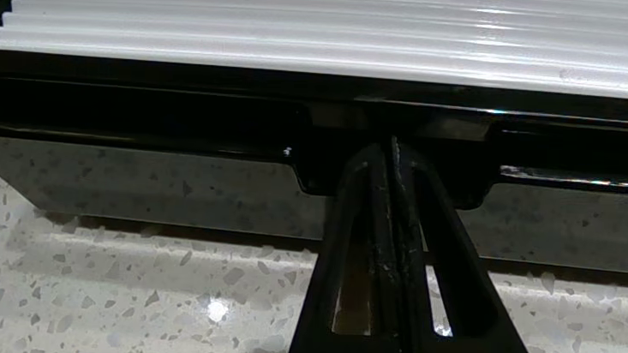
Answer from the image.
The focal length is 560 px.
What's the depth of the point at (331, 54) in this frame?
12 cm.
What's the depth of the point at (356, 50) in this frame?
12 cm.
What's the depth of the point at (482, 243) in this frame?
15 cm.
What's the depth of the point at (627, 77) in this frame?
11 cm.
